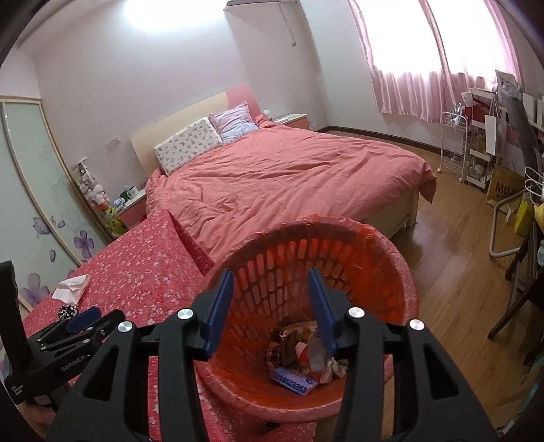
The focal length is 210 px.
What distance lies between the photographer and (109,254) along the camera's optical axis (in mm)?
419

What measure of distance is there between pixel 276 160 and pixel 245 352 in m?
1.080

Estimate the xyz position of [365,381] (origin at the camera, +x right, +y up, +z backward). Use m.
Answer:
(0.027, -0.047, -0.044)

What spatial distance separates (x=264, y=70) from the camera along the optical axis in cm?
201.6

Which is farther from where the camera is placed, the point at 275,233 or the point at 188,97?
the point at 188,97

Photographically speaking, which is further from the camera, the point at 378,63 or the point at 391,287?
the point at 378,63

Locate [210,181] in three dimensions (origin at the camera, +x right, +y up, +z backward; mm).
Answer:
(-399, 260, -1293)

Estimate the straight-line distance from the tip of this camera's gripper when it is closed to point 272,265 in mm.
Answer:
208

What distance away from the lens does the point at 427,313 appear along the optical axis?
0.635 metres

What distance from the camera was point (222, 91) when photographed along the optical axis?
1.929 metres

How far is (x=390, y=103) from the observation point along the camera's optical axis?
5.377ft

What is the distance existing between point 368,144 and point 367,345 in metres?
1.134

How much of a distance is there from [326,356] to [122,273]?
1.315 ft

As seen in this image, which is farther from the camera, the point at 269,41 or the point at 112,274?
the point at 269,41

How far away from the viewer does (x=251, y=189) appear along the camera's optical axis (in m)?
0.982

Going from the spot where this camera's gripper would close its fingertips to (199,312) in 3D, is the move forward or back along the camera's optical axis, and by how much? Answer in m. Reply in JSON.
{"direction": "back", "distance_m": 0.046}

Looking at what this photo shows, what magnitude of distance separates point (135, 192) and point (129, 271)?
1.888 m

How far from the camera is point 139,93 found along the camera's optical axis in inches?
59.78

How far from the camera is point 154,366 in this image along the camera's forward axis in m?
0.166

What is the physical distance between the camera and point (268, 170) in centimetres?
111.2

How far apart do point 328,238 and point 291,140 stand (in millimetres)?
1274

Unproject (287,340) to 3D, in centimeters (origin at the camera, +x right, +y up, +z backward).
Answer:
(2.8, -22.3, -34.9)

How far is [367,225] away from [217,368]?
0.802 feet

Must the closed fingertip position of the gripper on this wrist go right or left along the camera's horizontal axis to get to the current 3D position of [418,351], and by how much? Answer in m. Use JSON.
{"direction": "right", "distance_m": 0.052}

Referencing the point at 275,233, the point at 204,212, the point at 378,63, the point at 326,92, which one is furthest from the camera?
the point at 326,92

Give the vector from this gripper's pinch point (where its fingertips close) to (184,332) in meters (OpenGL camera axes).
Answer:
(-0.035, -0.007, 0.060)

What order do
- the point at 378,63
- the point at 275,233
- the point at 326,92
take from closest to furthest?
the point at 275,233, the point at 378,63, the point at 326,92
